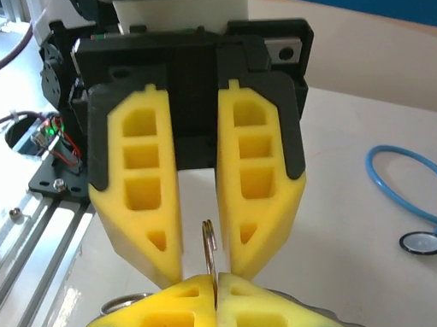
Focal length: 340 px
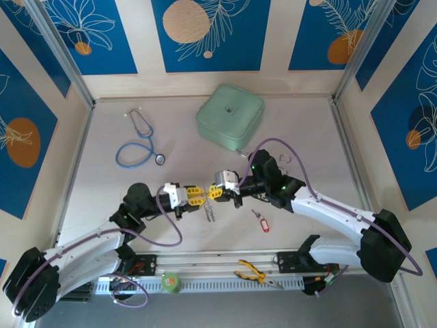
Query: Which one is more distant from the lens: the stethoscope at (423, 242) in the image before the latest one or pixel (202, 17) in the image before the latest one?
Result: The stethoscope at (423, 242) in the image before the latest one sits farther back.
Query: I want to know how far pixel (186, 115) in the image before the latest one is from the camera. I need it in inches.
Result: About 5.7 inches.
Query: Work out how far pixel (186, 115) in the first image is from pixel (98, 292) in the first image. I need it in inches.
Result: Looks like 8.7 inches.
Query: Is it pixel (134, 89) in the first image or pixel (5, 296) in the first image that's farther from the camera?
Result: It's pixel (5, 296) in the first image.
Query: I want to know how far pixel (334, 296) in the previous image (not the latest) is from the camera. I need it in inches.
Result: I'd say 12.8 inches.
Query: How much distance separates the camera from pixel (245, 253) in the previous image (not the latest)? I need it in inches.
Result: Close to 3.7 inches.
